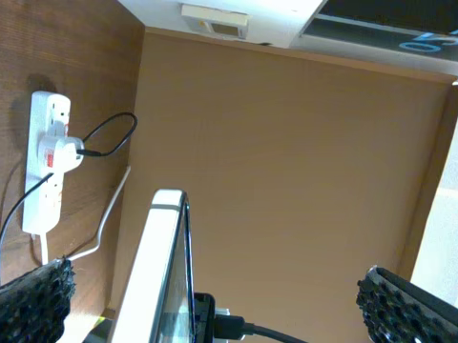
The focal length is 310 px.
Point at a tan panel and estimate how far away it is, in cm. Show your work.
Position in the image: (300, 171)
Edges: (132, 168), (410, 218)
Apparent size = √((410 - 132)² + (218 - 168)²) = 282 px
Actual size ≈ 72.9 cm
Distance = focal length · actual size / apparent size = 310 · 72.9 / 282 = 80.1 cm
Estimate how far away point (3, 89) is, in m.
0.362
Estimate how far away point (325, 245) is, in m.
0.804
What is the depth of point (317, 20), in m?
0.714
